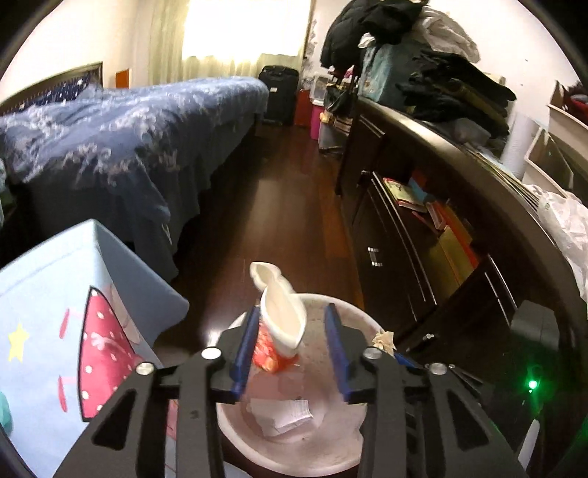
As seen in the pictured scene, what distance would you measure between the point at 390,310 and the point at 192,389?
600mm

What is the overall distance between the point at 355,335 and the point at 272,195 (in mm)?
1177

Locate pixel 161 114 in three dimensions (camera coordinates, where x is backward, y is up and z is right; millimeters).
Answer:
(-394, 326, -302)

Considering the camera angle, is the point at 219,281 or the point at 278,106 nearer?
the point at 219,281

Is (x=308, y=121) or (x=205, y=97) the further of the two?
(x=308, y=121)

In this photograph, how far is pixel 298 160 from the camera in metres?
1.630

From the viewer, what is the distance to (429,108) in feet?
1.365

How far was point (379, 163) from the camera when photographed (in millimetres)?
754

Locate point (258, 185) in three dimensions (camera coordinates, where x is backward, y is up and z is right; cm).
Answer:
(-127.2, 39.8, -18.0)

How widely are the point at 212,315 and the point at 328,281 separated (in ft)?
1.442

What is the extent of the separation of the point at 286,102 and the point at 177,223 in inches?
85.46

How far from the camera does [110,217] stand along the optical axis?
1.246ft

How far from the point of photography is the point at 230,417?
0.173 meters

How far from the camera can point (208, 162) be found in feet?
2.678

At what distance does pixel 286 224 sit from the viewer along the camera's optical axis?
41.31 inches

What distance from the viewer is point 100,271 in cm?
17.2

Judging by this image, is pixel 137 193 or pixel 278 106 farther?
pixel 278 106
